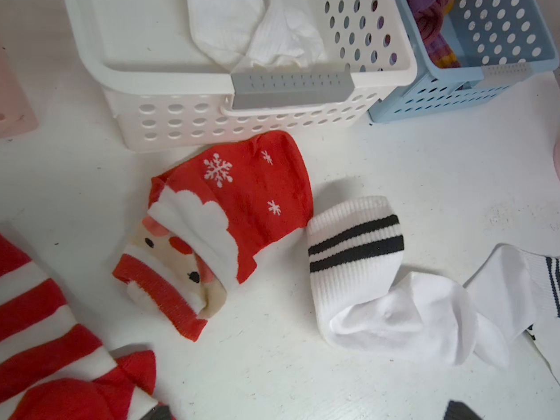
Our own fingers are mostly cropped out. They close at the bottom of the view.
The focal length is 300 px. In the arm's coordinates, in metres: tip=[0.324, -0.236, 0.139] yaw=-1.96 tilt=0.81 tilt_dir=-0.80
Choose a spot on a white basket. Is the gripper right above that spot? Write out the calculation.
White basket: at (169, 90)
Where the gripper would land: (240, 372)
Gap right in the image: about -0.056 m
Gap up in the image: about 0.131 m
Image right, in the arm's axes = (cos(yaw), sin(yaw)) = (cos(-1.96), sin(-1.96)) = (-0.379, -0.925)
Image up, in the arm's axes = (-sin(yaw), cos(yaw)) = (0.925, -0.379)
Move = gap right * image right + gap up * image up = -0.056 * (-0.379, -0.925) + 0.131 * (0.925, -0.379) = (0.142, 0.002) m
Goal = tip + move = (0.324, -0.236) + (0.142, 0.002) = (0.466, -0.234) m
Length of the move = sqrt(0.142^2 + 0.002^2) = 0.142 m
Lined up (within 0.02 m)? 0.142 >= 0.02, so no
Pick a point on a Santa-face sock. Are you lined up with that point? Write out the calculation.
Santa-face sock: at (228, 202)
Where the gripper would land: (240, 372)
Gap right in the image: about -0.017 m
Gap up in the image: about 0.111 m
Image right, in the arm's axes = (cos(yaw), sin(yaw)) = (cos(-1.96), sin(-1.96)) = (-0.379, -0.925)
Image up, in the arm's axes = (-sin(yaw), cos(yaw)) = (0.925, -0.379)
Move = gap right * image right + gap up * image up = -0.017 * (-0.379, -0.925) + 0.111 * (0.925, -0.379) = (0.109, -0.026) m
Goal = tip + move = (0.324, -0.236) + (0.109, -0.026) = (0.433, -0.262) m
Length of the move = sqrt(0.109^2 + (-0.026)^2) = 0.112 m
Lined up (within 0.02 m)? 0.112 >= 0.02, so no
